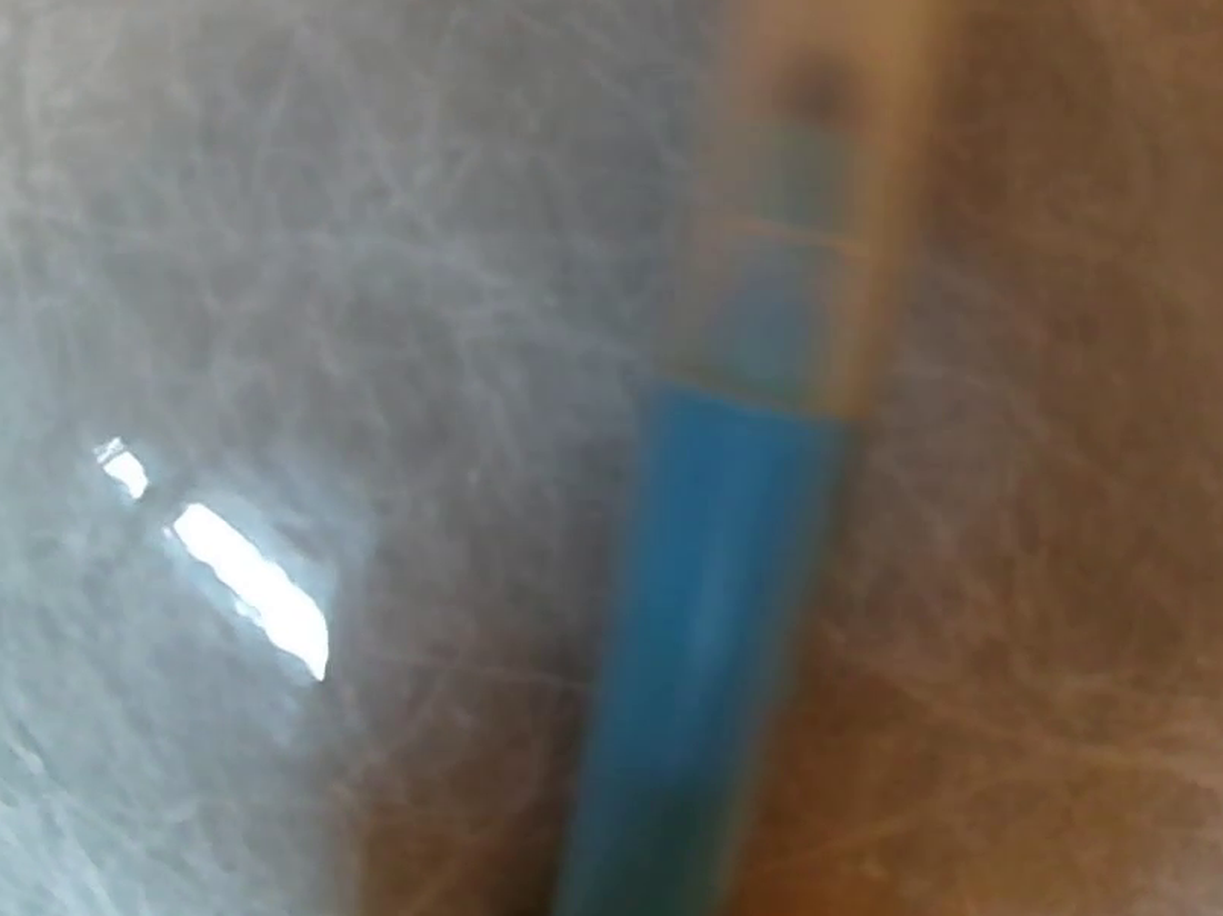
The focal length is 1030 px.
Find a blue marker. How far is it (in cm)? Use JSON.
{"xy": [837, 22], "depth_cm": 7.7}
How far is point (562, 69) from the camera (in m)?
0.080
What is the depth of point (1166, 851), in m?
0.091
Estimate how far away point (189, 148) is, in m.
0.081
